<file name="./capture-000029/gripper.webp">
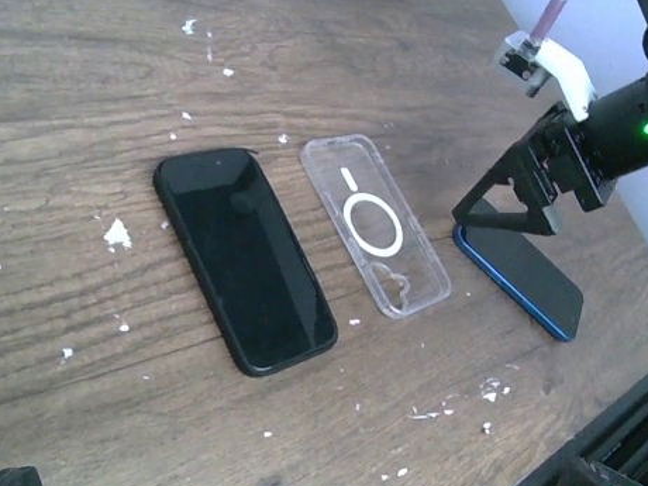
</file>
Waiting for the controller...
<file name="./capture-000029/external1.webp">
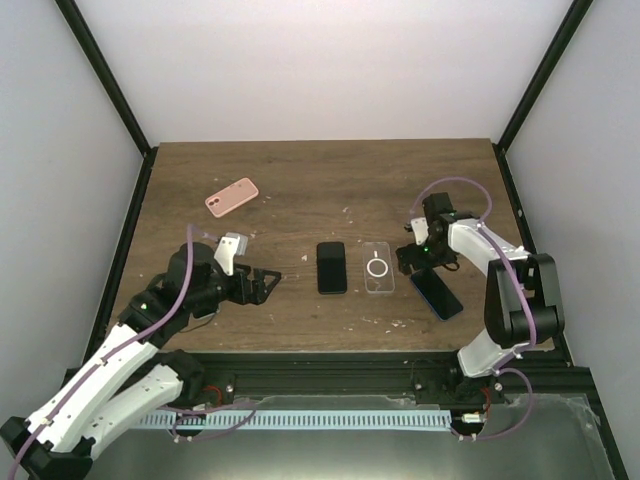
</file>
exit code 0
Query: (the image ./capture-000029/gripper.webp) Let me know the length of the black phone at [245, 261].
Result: Around 154 millimetres
